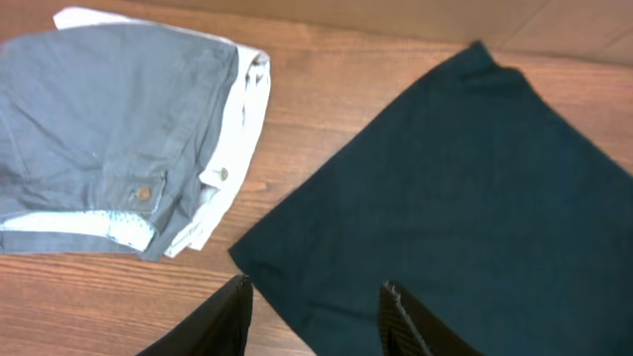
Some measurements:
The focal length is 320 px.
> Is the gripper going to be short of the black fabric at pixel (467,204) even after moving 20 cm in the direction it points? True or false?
true
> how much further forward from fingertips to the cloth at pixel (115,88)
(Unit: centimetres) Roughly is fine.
roughly 29 cm
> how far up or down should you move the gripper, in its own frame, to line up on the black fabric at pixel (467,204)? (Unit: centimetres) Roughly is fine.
down: 15 cm
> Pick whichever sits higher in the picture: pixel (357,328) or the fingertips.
the fingertips
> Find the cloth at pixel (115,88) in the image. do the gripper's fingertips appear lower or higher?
lower
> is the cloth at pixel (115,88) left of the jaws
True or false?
true
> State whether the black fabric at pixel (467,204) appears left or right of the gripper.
right
